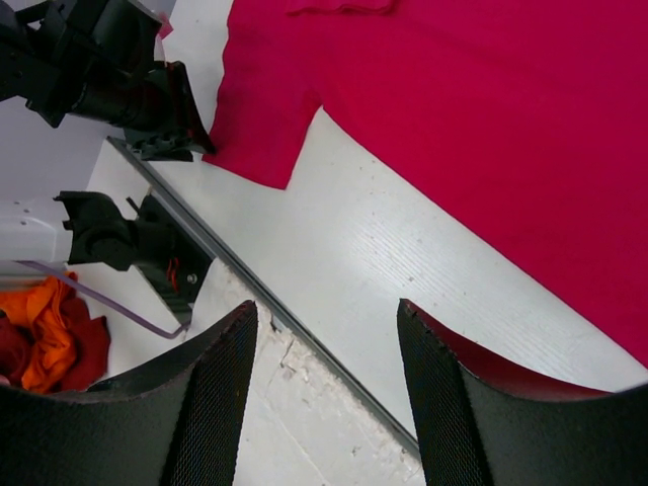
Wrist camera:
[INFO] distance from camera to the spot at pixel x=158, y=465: 6.4 cm
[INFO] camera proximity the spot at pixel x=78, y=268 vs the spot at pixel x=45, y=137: the spot at pixel x=45, y=137
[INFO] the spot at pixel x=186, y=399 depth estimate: 7.5 cm
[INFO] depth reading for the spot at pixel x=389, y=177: 38.5 cm
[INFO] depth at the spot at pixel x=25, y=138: 64.4 cm
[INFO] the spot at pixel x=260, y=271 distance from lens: 47.9 cm
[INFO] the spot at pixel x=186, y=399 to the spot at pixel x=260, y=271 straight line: 40.8 cm
